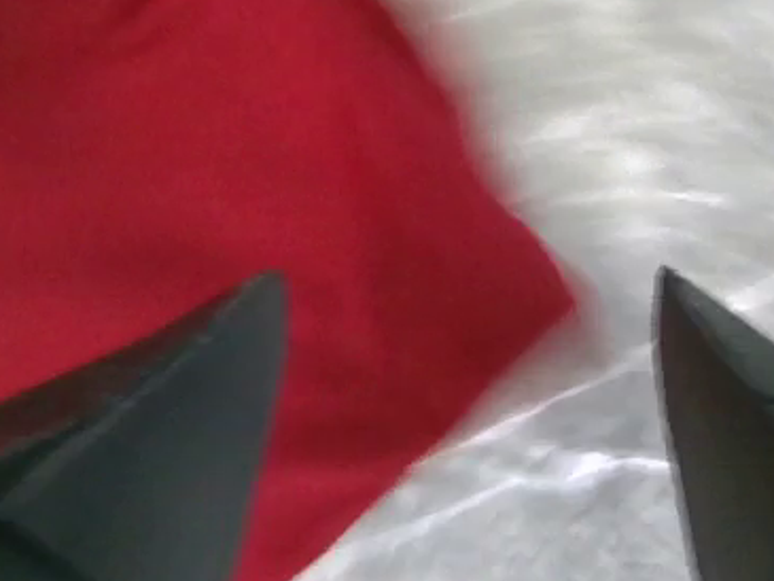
The gripper's remaining advance to be level with the red cloth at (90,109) is 5.5 cm.
The red cloth lies to the gripper's left.
